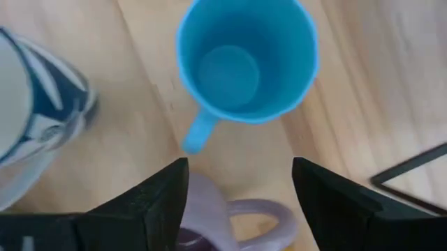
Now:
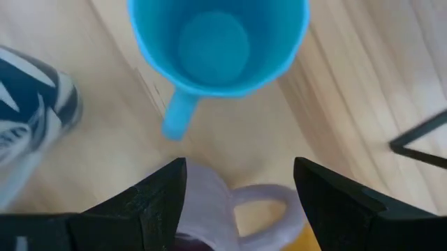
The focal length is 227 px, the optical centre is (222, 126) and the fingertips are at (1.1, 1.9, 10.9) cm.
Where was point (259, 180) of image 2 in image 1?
[253, 196]
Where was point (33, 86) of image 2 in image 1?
[73, 90]
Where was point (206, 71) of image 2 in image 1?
[219, 97]
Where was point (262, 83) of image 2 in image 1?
[278, 114]
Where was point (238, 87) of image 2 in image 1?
[253, 115]
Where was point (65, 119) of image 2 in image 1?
[87, 122]
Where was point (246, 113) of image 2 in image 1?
[248, 138]
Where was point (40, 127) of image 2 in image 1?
[70, 127]
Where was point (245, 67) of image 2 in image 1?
[254, 99]
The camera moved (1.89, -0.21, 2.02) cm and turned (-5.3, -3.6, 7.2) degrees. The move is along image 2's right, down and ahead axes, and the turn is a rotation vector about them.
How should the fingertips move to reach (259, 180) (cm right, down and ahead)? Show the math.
Match in image 1: (253, 196)
Lens distortion: small
Corrected for the turn = (253, 196) rotated by (5.3, 3.6, -7.2) degrees = (274, 169)
Disparity in x = 274 - 259 = 15 px
Pixels from centre = 274 - 222 = 52 px
Depth = (focal length × move right - pixels from centre × move ahead) / disparity = (227 × 1.89 - 52 × 2.02) / 15 = (429.03 - 105.04) / 15 = 323.99 / 15 = 21.6 cm
Right of the camera = (x - centre x) × depth / focal length = (259 - 222) × 21.6 / 227 = 3.5 cm
Down from the camera = (y - centre y) × depth / focal length = (180 - 126) × 21.6 / 227 = 5.1 cm
From the fingertips = (right, down, depth) - fingertips = (3.5, 5.1, 21.6) - (1.1, 1.9, 10.9) = (2.4, 3.2, 10.7) cm
Between the fingers? no
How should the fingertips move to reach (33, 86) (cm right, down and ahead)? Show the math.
Match in image 1: (73, 90)
Lens distortion: small
Corrected for the turn = (73, 90) rotated by (5.3, 3.6, -7.2) degrees = (86, 88)
Disparity in x = 86 - 33 = 53 px
Pixels from centre = 86 - 222 = -136 px
Depth = (focal length × move right - pixels from centre × move ahead) / disparity = (227 × 1.89 - (-136) × 2.02) / 53 = (429.03 - (-274.72)) / 53 = 703.75 / 53 = 13.3 cm
Right of the camera = (x - centre x) × depth / focal length = (33 - 222) × 13.3 / 227 = -11.1 cm
Down from the camera = (y - centre y) × depth / focal length = (86 - 126) × 13.3 / 227 = -2.3 cm
From the fingertips = (right, down, depth) - fingertips = (-11.1, -2.3, 13.3) - (1.1, 1.9, 10.9) = (-12.2, -4.2, 2.4) cm
Between the fingers? no
